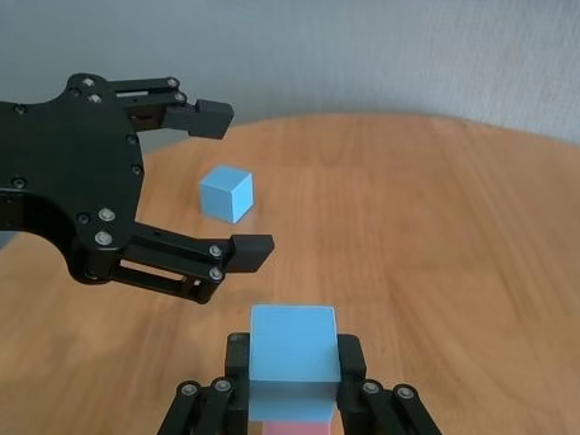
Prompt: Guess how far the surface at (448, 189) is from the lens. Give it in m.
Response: 0.426

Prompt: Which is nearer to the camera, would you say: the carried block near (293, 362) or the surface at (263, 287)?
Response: carried block near (293, 362)

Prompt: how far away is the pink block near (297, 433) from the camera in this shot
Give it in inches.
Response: 7.3

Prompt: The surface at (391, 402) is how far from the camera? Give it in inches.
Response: 5.8

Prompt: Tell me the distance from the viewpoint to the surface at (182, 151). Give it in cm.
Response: 47.6

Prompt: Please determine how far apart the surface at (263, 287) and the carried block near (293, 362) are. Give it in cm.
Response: 17.1

